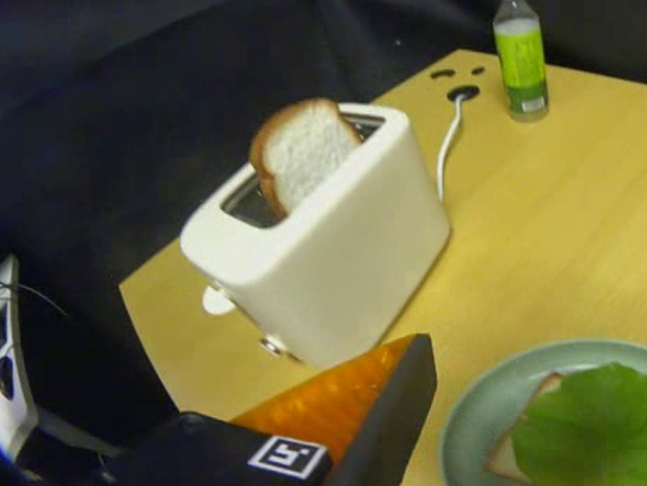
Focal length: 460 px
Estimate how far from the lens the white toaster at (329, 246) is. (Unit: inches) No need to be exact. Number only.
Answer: 13
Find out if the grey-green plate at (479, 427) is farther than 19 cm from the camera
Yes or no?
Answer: Yes
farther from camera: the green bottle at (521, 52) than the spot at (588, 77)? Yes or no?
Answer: No
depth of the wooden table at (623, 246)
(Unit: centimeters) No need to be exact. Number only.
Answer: 36
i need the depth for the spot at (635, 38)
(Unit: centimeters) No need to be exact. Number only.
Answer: 50
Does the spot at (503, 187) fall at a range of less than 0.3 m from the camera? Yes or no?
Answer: No
